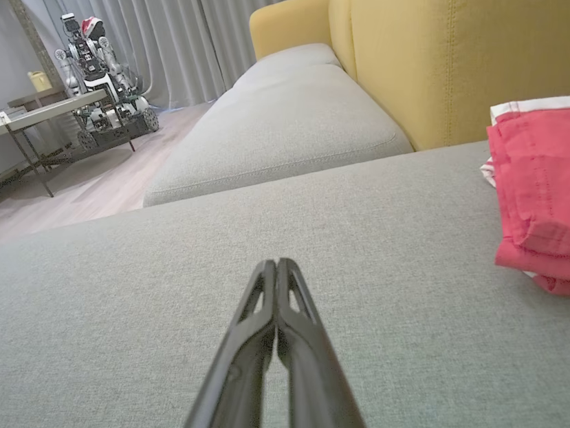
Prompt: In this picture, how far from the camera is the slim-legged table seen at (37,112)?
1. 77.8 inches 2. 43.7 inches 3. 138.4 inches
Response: 1

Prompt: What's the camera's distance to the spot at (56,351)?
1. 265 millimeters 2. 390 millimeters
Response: 1

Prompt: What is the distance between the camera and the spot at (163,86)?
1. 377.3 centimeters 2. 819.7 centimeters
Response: 1

